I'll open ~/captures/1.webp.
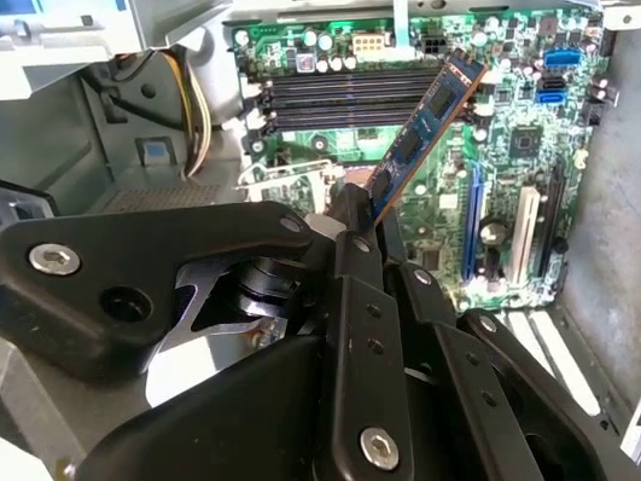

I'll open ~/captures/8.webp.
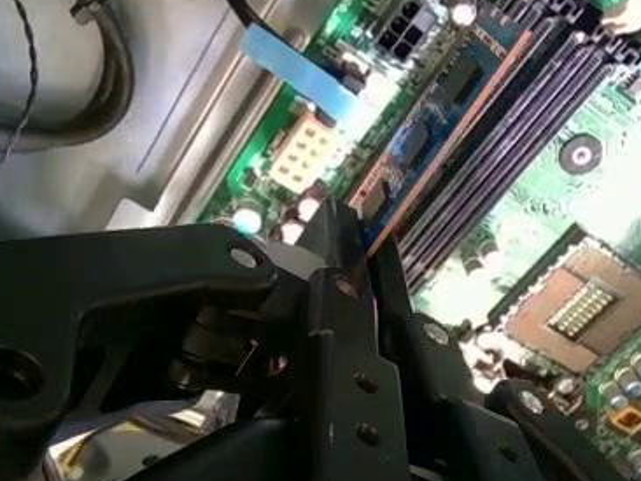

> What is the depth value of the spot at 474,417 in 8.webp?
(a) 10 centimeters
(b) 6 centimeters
(a)
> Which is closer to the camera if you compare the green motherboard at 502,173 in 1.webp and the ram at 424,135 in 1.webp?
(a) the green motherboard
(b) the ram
(b)
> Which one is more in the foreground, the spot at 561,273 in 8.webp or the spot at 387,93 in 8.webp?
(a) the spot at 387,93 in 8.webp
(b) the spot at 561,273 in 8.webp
(a)
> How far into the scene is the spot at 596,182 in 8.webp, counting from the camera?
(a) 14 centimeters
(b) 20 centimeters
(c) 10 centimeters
(b)
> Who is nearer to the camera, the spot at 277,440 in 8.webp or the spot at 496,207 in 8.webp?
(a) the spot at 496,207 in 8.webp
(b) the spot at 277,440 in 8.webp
(b)
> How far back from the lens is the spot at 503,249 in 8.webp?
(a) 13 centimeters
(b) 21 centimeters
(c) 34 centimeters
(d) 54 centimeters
(b)
